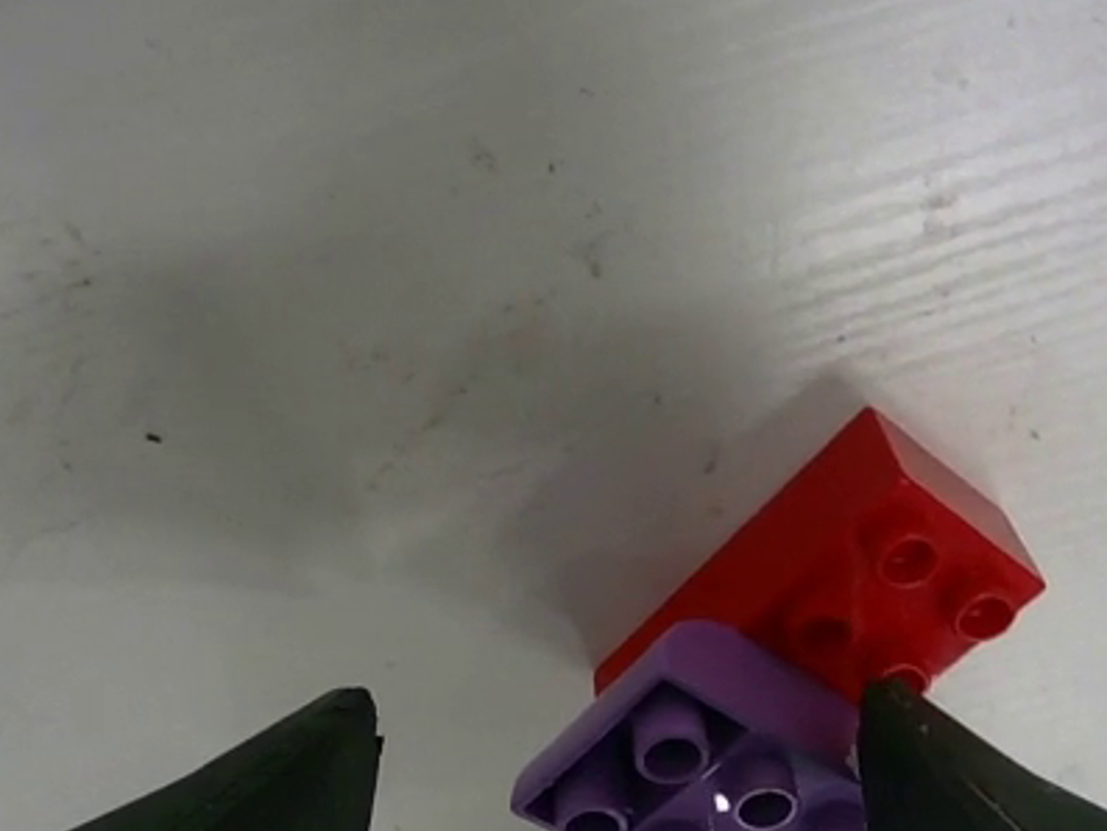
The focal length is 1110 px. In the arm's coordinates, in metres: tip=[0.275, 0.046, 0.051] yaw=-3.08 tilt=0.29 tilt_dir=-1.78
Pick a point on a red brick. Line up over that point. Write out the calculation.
Red brick: at (860, 570)
Going straight down, the gripper lands at: (616, 705)
Offset right in the picture ~ 0.033 m
Offset up in the picture ~ 0.016 m
Picture right, in the arm's axes = (cos(yaw), sin(yaw)) = (cos(-3.08), sin(-3.08)) = (-0.998, -0.062)
Picture up, in the arm's axes = (-sin(yaw), cos(yaw)) = (0.062, -0.998)
Move = offset right * picture right + offset up * picture up = 0.033 * (-0.998, -0.062) + 0.016 * (0.062, -0.998) = (-0.032, -0.018) m
New position = tip + move = (0.275, 0.046) + (-0.032, -0.018) = (0.243, 0.028) m
Distance to move = sqrt((-0.032)**2 + (-0.018)**2) = 0.037 m
Lined up before the move (within 0.02 m)? 0.037 >= 0.02, so no
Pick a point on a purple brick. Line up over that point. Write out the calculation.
Purple brick: at (720, 793)
Going straight down, the gripper lands at: (616, 705)
Offset right in the picture ~ 0.012 m
Offset up in the picture ~ -0.009 m
Picture right, in the arm's axes = (cos(yaw), sin(yaw)) = (cos(-3.08), sin(-3.08)) = (-0.998, -0.062)
Picture up, in the arm's axes = (-sin(yaw), cos(yaw)) = (0.062, -0.998)
Move = offset right * picture right + offset up * picture up = 0.012 * (-0.998, -0.062) + (-0.009) * (0.062, -0.998) = (-0.013, 0.008) m
New position = tip + move = (0.275, 0.046) + (-0.013, 0.008) = (0.262, 0.054) m
Distance to move = sqrt((-0.013)**2 + 0.008**2) = 0.015 m
Lined up before the move (within 0.02 m)? 0.015 < 0.02, so yes
